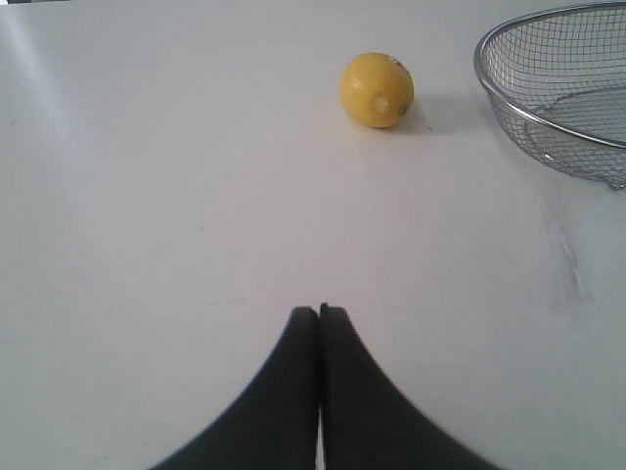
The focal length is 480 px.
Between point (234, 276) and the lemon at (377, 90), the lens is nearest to point (234, 276).
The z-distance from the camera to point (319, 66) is 494mm.
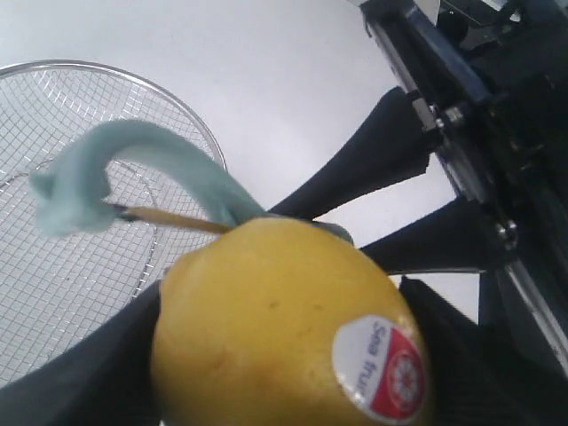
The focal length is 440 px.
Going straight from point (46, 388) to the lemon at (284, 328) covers 38mm.
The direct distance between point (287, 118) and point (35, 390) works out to 449mm.
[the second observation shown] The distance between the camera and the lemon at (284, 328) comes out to 77mm.
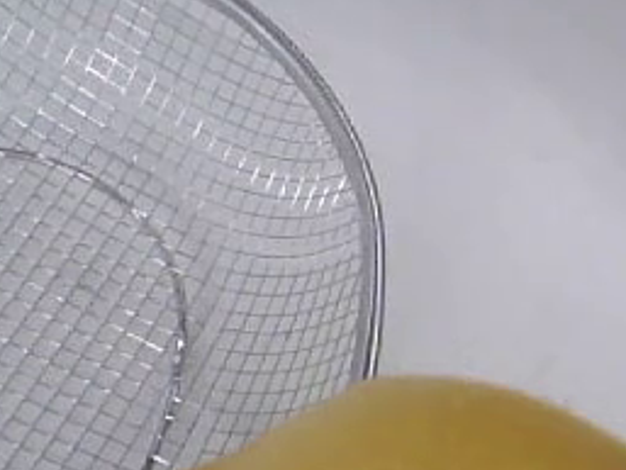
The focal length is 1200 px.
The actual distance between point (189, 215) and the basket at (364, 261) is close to 71mm.
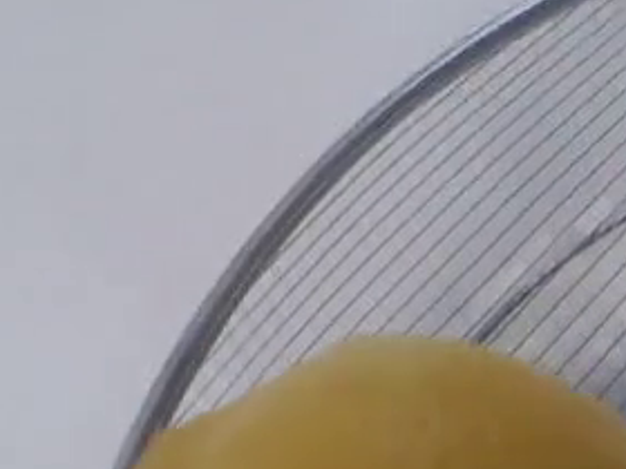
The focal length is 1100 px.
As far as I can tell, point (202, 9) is 362mm from the camera.
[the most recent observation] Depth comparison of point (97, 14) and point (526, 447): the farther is point (97, 14).
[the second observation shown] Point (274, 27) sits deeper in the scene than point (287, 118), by 81mm.
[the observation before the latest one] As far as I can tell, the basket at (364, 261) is 331mm from the camera.
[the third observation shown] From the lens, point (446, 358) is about 406mm away.
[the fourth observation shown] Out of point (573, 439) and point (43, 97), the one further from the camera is point (43, 97).
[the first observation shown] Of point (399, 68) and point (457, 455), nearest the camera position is point (457, 455).
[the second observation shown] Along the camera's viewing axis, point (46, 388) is 69mm out.
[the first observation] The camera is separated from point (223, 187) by 362mm.
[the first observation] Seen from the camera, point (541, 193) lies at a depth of 346mm.
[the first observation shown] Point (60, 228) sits 336mm from the camera.
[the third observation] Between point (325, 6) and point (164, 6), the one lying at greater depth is point (325, 6).
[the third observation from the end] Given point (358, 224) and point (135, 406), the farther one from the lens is point (358, 224).
